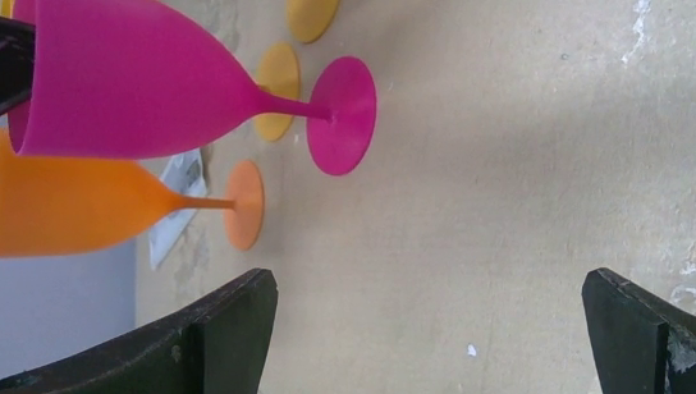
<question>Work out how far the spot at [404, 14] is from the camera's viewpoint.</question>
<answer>About 31.3cm from the camera.</answer>
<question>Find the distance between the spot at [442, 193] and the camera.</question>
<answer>Somewhere near 27.9cm.</answer>
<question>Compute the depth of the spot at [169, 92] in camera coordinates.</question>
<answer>The spot at [169, 92] sits about 26.8cm away.</answer>
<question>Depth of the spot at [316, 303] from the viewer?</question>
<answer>37.5cm, roughly.</answer>
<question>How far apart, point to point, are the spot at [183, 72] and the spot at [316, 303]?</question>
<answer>It comes to 17.3cm.</answer>
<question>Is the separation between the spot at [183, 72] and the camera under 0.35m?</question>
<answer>yes</answer>
